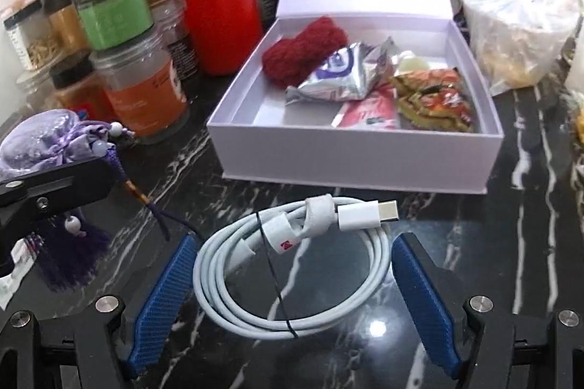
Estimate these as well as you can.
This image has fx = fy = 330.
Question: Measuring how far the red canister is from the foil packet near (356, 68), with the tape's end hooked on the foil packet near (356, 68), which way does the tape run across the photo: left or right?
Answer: left

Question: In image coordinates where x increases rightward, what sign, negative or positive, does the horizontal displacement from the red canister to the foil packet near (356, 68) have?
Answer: positive

